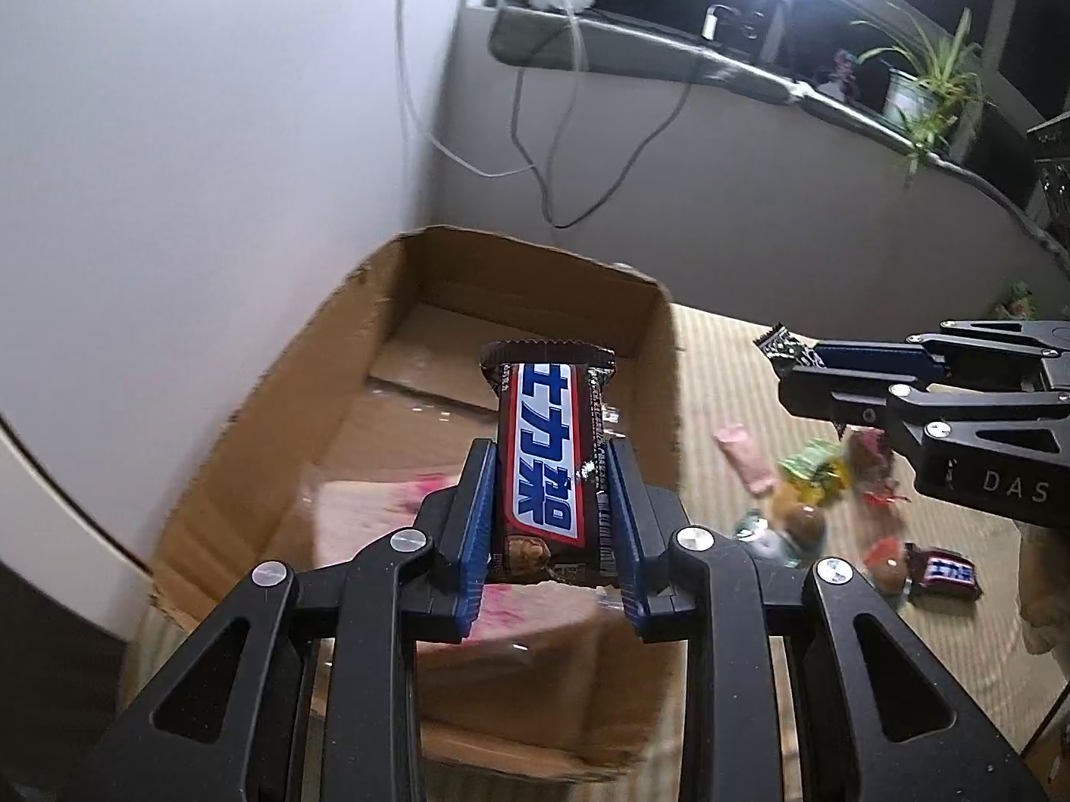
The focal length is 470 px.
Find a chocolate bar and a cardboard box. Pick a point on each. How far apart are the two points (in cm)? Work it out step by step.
Chocolate bar: pixel (549, 500), depth ≈ 10.3 cm
Cardboard box: pixel (339, 408), depth ≈ 22.8 cm
Offset in the image plane ≈ 11.3 cm
Depth offset = 22.8 - 10.3 = 12.5 cm
Distance = sqrt(offset in the image plane^2 + depth offset^2) = sqrt(11.3^2 + 12.5^2) = 16.9 cm
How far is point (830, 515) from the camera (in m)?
0.240
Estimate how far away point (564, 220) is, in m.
0.688
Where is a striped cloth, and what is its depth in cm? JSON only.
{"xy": [726, 380], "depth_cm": 32.0}
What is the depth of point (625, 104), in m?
0.571
